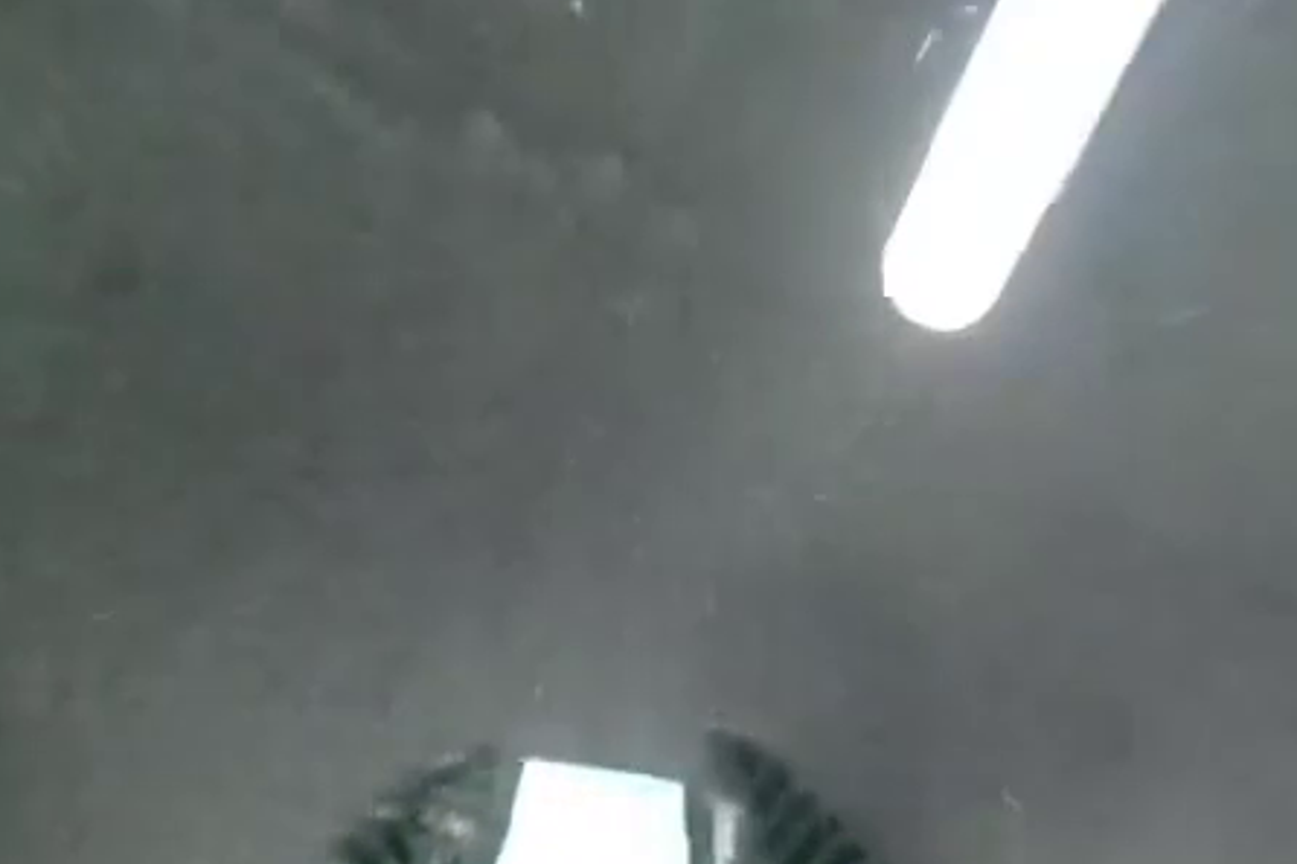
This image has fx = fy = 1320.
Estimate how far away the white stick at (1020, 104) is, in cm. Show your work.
True size ≈ 1.5 cm
Endpoints: (962, 74), (1088, 140)
Apparent size = √((1088 − 962)² + (140 − 74)²) = 142 px
Distance from the camera = focal length × true size / apparent size = 1320 × 1.5 / 142 = 13.9 cm
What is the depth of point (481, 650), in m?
0.16
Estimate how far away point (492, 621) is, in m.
0.16
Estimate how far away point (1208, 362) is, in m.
0.15
